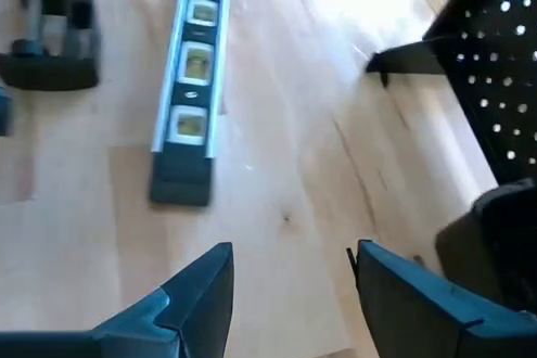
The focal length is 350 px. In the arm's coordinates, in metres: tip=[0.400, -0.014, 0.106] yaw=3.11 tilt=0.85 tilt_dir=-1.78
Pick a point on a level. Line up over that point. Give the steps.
Level: pixel (183, 103)
Where the gripper would land: (242, 313)
Error right in the image ≈ -0.049 m
Error up in the image ≈ 0.139 m
Image right, in the arm's axes = (cos(yaw), sin(yaw)) = (cos(3.11), sin(3.11)) = (-1.000, 0.032)
Image up, in the arm's axes = (-sin(yaw), cos(yaw)) = (-0.032, -1.000)
Move = error right · image right + error up · image up = -0.049 · (-1.000, 0.032) + 0.139 · (-0.032, -1.000) = (0.045, -0.141) m
New position = tip + move = (0.400, -0.014) + (0.045, -0.141) = (0.445, -0.155) m
Distance to move = √(0.045² + (-0.141)²) = 0.148 m
Lined up before the move (within 0.02 m)? 0.148 ≥ 0.02, so no
